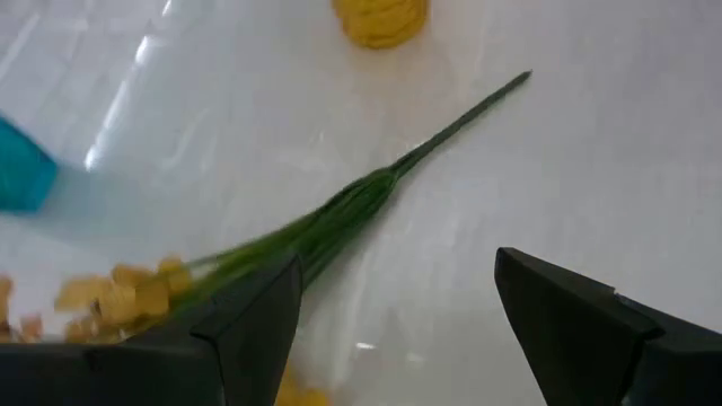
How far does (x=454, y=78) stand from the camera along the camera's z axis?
0.731 feet

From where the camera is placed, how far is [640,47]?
8.05 inches

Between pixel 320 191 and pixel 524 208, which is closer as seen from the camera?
pixel 524 208

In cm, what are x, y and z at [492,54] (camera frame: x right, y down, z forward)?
(7.9, -9.3, 22.3)

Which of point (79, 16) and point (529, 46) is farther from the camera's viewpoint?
point (79, 16)

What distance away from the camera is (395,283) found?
189 mm

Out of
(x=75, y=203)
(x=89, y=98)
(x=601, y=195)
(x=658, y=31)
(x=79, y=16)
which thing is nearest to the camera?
(x=601, y=195)

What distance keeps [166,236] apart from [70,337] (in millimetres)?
88

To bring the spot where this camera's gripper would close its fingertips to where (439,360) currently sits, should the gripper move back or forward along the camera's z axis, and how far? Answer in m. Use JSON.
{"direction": "forward", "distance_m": 0.063}

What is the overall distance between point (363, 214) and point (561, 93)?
13.1cm

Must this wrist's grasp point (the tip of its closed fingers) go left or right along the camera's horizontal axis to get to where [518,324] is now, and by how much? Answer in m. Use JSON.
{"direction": "right", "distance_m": 0.029}

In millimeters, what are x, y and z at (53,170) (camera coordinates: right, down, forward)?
(-221, -26, 258)

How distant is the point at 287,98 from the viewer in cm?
24.3

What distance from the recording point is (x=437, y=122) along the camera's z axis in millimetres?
215

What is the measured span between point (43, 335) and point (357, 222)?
8.02 inches

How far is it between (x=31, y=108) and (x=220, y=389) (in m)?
0.355

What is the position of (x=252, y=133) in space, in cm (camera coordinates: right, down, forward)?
(-7.3, -4.8, 24.0)

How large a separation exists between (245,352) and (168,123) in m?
0.237

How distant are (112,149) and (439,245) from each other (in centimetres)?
23.9

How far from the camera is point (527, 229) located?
0.184m

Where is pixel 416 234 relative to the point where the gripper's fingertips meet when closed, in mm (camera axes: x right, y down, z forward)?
(18, -5, 86)

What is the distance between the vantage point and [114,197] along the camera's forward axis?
0.245 metres

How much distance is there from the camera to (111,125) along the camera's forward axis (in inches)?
10.58

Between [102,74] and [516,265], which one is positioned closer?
[516,265]

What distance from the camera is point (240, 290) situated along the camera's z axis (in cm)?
7.8

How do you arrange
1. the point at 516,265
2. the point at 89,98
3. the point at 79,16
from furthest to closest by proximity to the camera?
the point at 79,16, the point at 89,98, the point at 516,265

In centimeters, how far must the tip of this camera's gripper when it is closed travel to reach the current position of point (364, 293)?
8.5
